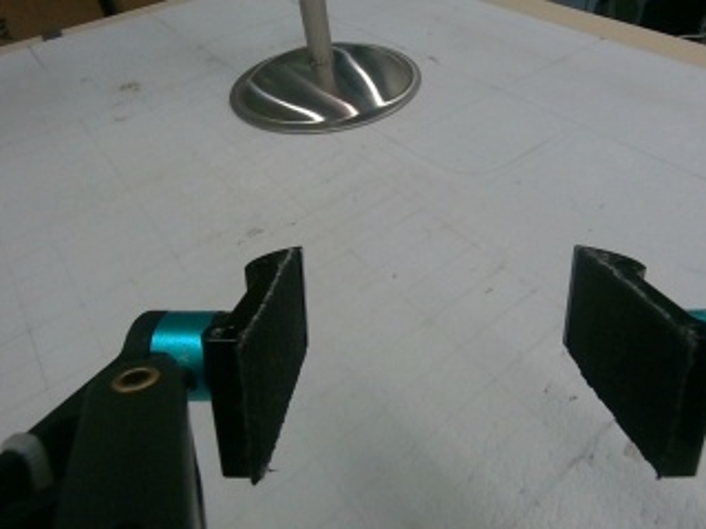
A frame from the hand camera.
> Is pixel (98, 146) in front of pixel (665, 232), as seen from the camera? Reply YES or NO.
NO
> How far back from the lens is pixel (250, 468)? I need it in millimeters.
Depth: 72 mm.
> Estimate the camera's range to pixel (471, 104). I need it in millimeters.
The depth is 336 mm.
